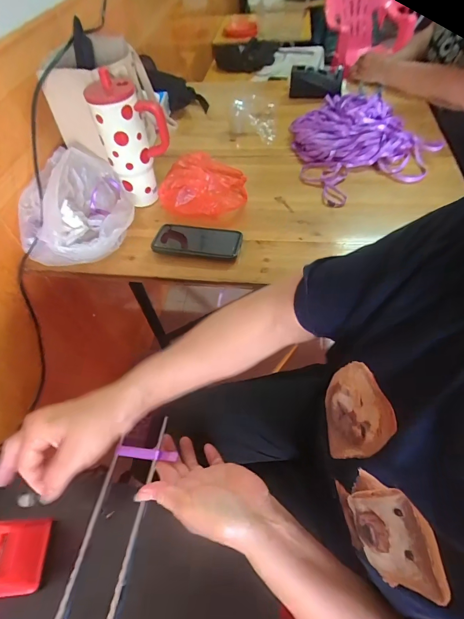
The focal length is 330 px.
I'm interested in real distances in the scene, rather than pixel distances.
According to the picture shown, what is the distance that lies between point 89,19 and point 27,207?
0.579 metres

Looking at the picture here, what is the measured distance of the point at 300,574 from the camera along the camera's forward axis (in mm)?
285

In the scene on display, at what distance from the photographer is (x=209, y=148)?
2.772 ft

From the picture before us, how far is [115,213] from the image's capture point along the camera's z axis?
2.080 feet

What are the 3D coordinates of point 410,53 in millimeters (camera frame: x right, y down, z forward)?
(554, -791, 1009)

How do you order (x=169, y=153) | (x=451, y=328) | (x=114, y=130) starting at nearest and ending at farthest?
(x=451, y=328), (x=114, y=130), (x=169, y=153)

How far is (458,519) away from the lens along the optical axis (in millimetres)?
214

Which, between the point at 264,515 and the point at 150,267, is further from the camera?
the point at 150,267

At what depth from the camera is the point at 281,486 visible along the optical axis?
18.50 inches

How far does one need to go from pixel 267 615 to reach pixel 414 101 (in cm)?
110.2

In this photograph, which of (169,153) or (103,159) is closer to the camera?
(103,159)

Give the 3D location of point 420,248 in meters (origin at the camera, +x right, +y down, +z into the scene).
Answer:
(0.144, -0.047, 0.249)

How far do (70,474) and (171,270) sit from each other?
0.373 meters

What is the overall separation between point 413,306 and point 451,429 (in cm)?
9.0

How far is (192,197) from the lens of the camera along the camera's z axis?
661 millimetres

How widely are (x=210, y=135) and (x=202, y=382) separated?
0.754 m

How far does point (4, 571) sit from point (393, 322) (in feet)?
1.294

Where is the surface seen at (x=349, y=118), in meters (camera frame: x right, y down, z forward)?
(0.267, -0.432, 0.739)

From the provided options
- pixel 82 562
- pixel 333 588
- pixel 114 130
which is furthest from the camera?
pixel 114 130

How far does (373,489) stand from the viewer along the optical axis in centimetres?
28.7

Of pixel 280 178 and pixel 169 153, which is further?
pixel 169 153

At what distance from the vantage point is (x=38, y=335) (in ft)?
2.268

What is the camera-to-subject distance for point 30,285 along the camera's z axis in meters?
0.651
